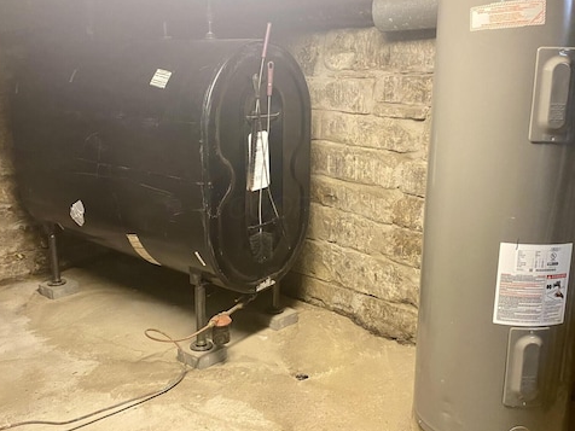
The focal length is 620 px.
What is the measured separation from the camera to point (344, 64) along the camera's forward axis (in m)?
2.49

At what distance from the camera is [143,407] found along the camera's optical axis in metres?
2.08

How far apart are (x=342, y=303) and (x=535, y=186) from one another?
1388mm

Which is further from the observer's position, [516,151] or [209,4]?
[209,4]

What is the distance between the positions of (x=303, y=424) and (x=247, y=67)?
123 centimetres

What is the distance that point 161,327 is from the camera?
2652 millimetres

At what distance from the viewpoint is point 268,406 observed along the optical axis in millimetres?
2081

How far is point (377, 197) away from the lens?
247 centimetres

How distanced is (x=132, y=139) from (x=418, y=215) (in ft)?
3.65

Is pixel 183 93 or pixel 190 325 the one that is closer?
pixel 183 93

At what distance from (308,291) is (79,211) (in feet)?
3.51

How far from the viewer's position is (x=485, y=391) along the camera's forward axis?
1588mm

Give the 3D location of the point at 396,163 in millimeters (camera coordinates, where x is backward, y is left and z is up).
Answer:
(-2375, -424, 201)

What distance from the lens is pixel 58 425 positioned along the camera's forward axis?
6.53 ft

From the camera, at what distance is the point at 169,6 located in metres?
3.02

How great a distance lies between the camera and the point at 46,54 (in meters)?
2.75

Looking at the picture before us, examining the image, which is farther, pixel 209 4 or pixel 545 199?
pixel 209 4

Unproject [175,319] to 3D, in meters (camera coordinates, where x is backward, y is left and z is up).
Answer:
(-2.71, 0.49, -0.45)

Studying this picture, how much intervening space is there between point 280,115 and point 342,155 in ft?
1.16

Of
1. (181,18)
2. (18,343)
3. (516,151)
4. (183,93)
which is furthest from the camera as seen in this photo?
(181,18)

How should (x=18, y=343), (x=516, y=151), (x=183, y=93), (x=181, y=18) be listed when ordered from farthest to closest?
(x=181, y=18) → (x=18, y=343) → (x=183, y=93) → (x=516, y=151)

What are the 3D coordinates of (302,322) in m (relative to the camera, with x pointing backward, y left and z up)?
(-2.69, -0.07, -0.47)

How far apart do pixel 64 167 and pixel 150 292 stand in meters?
0.74
